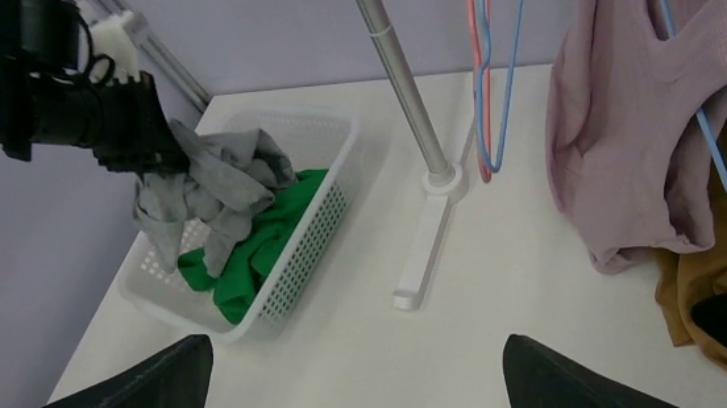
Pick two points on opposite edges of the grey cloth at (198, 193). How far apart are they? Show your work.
Actual size ≈ 19.3 cm
Opposite edges: (154, 248), (250, 130)
Size in pixels = √((250 - 154)² + (248 - 130)²) = 152 px
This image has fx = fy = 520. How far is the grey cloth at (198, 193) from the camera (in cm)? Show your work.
Distance = focal length × actual size / size in pixels = 520 × 19.3 / 152 = 66.0 cm
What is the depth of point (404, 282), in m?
0.625
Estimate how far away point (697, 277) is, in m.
0.470
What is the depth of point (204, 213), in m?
0.625
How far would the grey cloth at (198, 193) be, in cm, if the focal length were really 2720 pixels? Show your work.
Distance = focal length × actual size / size in pixels = 2720 × 19.3 / 152 = 345.4 cm
